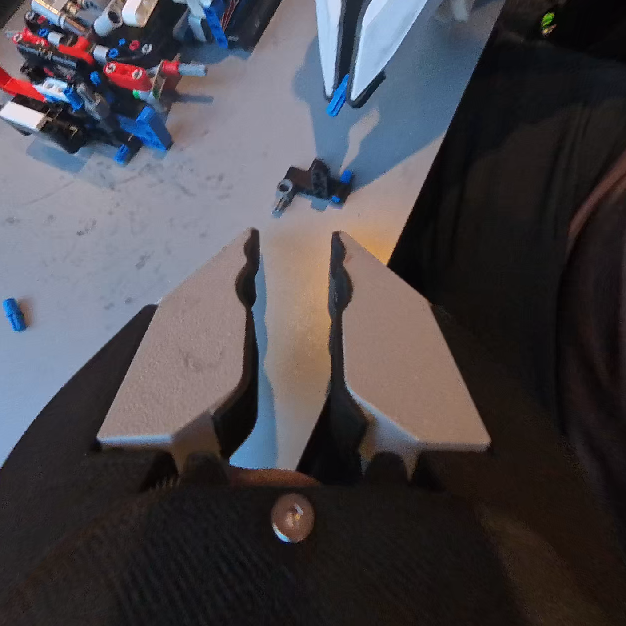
how far away is the loose blue pin at x=14, y=313 from the camera in this shot
0.160 metres

Give me the depth of the point at x=249, y=348.
0.083 metres

please estimate depth for the point at x=296, y=40
0.188 metres

